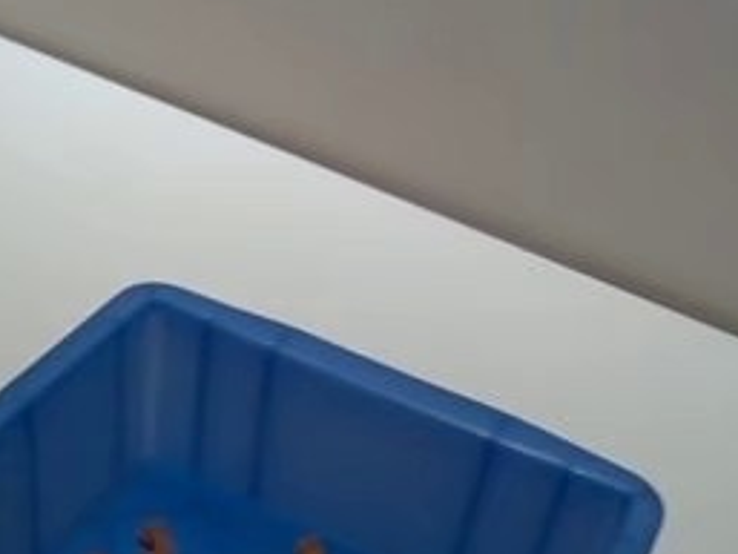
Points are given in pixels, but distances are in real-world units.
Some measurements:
Prompt: Find the distance between the point at <501, 486> and the point at <4, 44>. Tell me briefly.
Response: Looks like 0.441 m.

Prompt: Could you estimate how far the point at <81, 374> is from the camera? Tell me briefly.
Response: I'd say 0.334 m.

Prompt: please estimate depth for the point at <501, 486>
Tell me briefly.
Response: I'd estimate 0.337 m.

